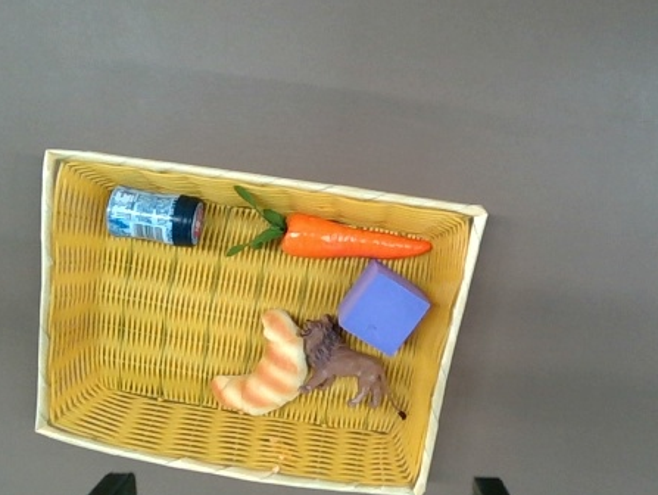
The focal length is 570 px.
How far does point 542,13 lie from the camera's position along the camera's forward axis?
0.532 meters

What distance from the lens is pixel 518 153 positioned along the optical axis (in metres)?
0.551

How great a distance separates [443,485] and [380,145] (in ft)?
1.220

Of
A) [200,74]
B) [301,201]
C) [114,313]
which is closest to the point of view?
[301,201]

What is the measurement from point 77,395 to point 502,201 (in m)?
0.474

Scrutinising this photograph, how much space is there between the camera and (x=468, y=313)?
1.894 feet

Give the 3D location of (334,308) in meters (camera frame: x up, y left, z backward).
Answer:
(-0.063, -0.006, -0.581)

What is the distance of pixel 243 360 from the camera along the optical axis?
0.596 metres

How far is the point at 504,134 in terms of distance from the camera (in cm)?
55.0

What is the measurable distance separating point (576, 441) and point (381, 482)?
219 mm

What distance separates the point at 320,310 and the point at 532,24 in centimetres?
33.9

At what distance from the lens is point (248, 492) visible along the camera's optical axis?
621 millimetres

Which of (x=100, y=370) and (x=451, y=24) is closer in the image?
(x=451, y=24)

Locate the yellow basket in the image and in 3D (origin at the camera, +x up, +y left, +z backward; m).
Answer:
(426, 354), at (-0.106, -0.096, -0.558)

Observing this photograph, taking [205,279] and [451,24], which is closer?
[451,24]

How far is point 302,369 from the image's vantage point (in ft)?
1.850

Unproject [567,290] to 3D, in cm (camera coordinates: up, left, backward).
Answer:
(-4.4, -24.2, -56.9)

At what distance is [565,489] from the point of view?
600 millimetres
